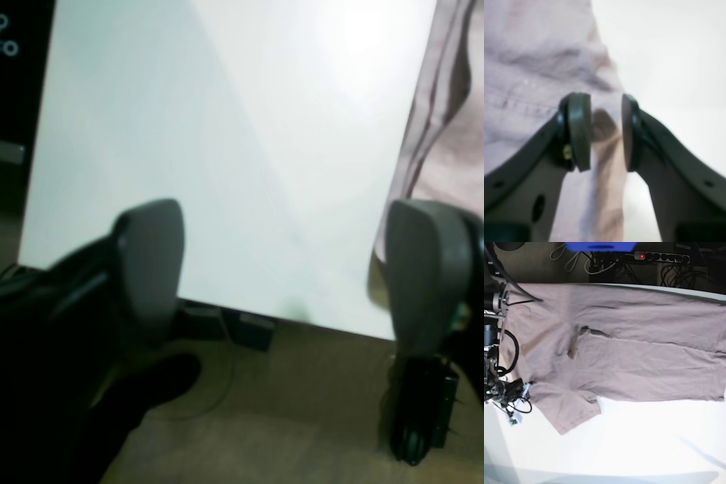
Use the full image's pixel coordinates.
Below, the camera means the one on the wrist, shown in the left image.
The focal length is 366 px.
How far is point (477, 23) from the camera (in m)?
0.183
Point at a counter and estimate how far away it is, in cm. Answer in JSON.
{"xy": [255, 133], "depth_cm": 18.5}
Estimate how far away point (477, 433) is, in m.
1.002
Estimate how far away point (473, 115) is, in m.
0.186
